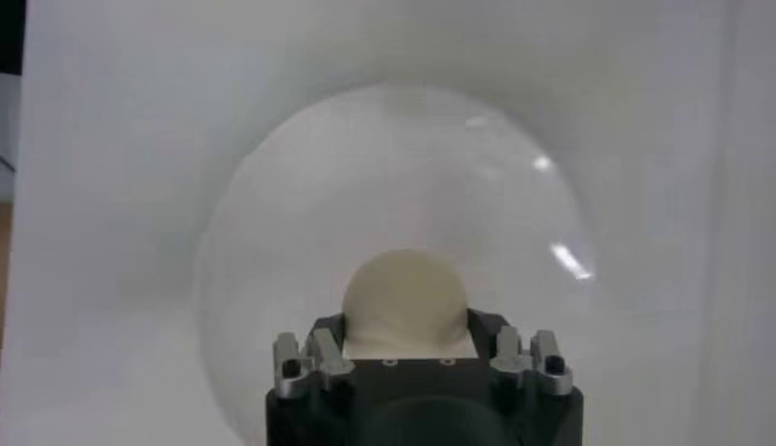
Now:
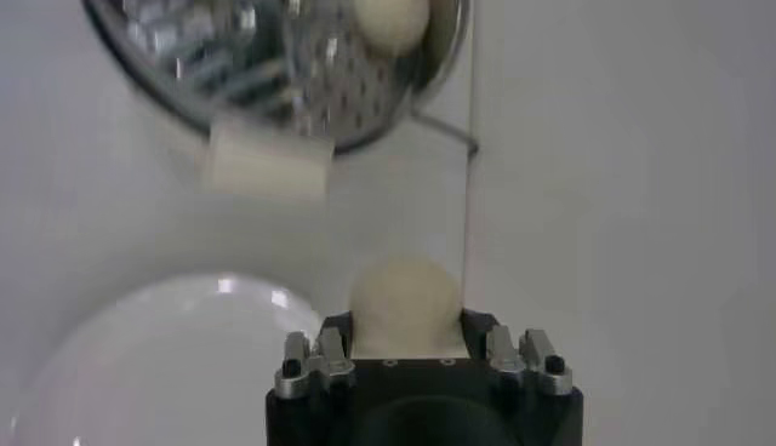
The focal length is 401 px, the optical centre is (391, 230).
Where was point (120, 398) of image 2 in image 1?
[312, 249]
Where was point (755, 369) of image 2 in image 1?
out of view
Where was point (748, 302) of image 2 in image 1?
out of view
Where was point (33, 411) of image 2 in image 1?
[219, 251]
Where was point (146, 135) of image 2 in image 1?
out of view
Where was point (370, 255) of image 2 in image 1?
[611, 84]
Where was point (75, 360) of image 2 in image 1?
[260, 191]
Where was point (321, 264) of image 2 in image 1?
[549, 93]
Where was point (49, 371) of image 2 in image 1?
[232, 201]
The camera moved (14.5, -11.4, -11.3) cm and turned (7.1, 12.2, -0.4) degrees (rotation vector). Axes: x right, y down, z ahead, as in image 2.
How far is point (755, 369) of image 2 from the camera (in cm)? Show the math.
In image 1: out of view, so can't triangulate
Estimated depth: about 79.4 cm
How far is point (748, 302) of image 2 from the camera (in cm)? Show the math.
In image 1: out of view, so can't triangulate
Estimated depth: about 79.8 cm
